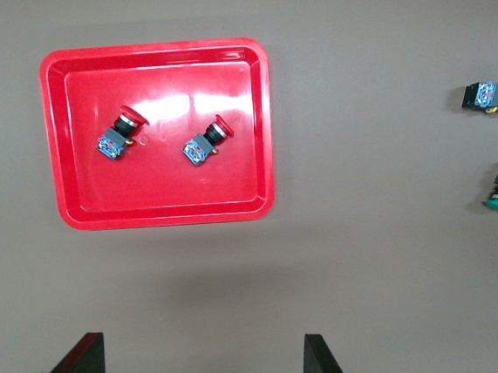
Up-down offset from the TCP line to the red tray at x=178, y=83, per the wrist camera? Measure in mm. Up: 228 millimetres.
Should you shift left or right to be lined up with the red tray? Left.
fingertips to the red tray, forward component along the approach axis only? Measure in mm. 368 millimetres.
